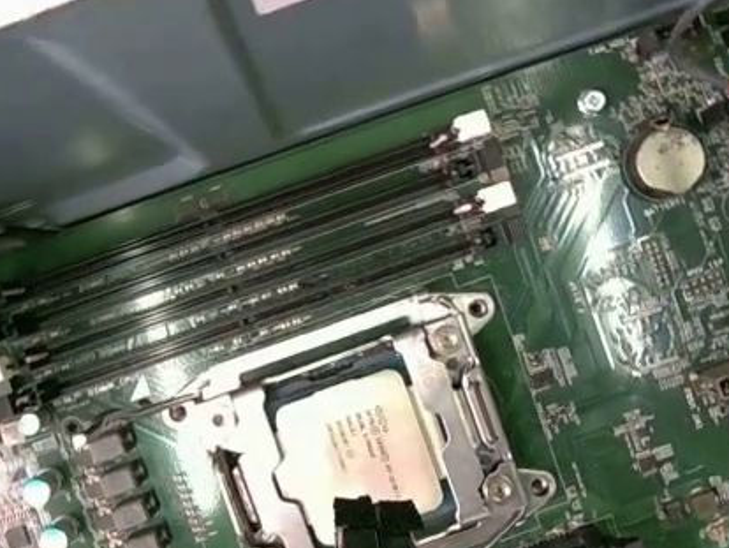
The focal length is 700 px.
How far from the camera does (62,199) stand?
194 mm

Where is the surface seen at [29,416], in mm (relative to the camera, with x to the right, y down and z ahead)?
(-97, 41, 196)

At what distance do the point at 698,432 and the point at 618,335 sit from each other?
0.037 metres

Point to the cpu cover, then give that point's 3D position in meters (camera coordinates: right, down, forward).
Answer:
(483, 411), at (0.034, 0.039, 0.202)

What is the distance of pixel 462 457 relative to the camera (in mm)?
201

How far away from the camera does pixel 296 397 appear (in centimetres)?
20.1

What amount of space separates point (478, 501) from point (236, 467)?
0.070 metres

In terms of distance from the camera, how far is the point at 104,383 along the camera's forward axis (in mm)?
204

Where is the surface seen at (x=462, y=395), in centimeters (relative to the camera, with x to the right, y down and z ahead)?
(2.8, 3.5, 20.2)

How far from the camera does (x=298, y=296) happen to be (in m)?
0.204

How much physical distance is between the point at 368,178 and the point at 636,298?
0.286 ft

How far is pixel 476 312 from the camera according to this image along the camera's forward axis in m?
0.210

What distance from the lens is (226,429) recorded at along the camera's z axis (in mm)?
200

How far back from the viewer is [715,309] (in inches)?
8.31

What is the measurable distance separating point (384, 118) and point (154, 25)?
0.378ft

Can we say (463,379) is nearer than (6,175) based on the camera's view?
No

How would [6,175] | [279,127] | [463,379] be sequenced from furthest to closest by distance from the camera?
1. [463,379]
2. [279,127]
3. [6,175]

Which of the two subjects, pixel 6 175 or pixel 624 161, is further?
pixel 624 161
